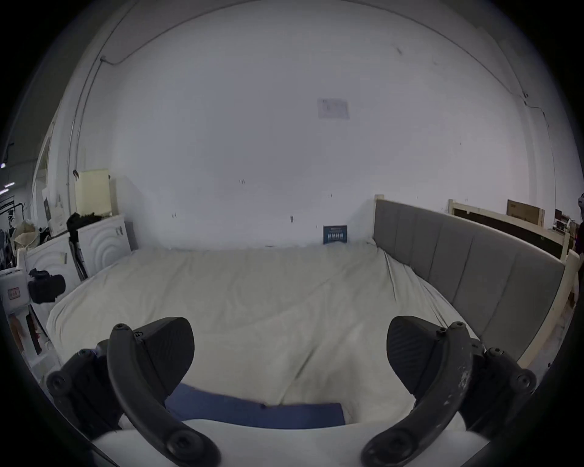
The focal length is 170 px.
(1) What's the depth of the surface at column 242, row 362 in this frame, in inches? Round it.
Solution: 14 in.
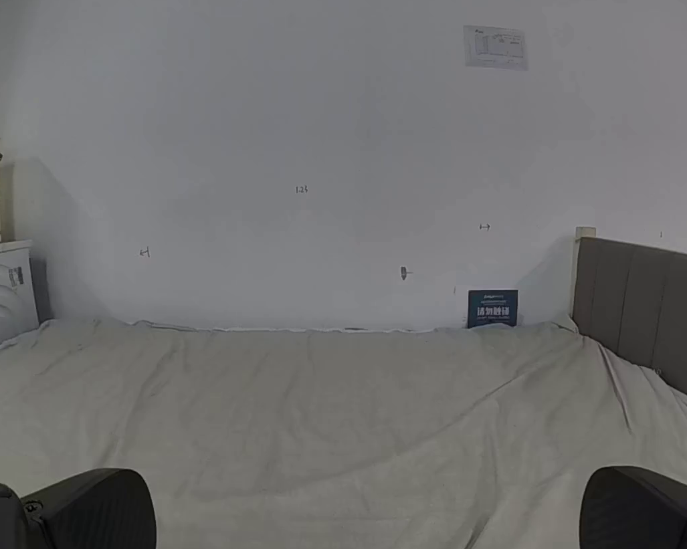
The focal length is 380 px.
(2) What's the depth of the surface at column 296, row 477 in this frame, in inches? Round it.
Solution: 20 in.
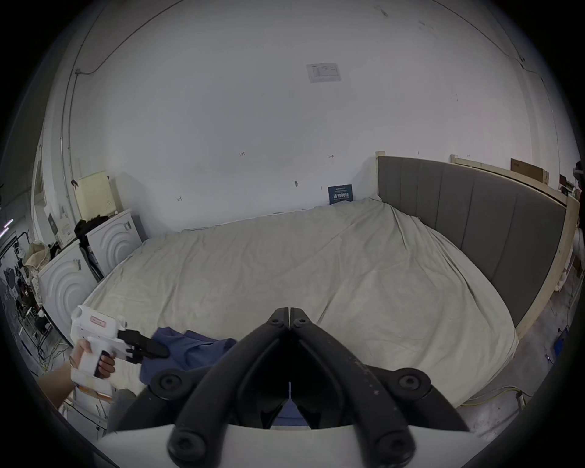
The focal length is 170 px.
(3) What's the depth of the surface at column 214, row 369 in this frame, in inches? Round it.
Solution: 2 in.
